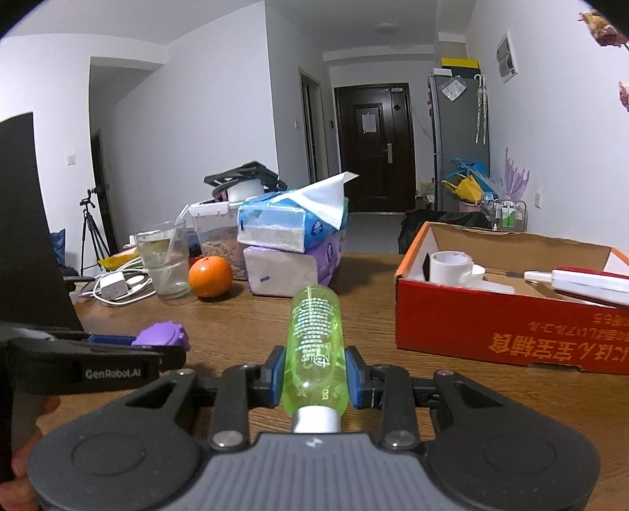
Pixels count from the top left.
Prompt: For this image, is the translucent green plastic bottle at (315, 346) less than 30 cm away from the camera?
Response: yes

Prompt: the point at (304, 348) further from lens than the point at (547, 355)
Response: no

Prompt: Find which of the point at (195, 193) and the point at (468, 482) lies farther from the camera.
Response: the point at (195, 193)

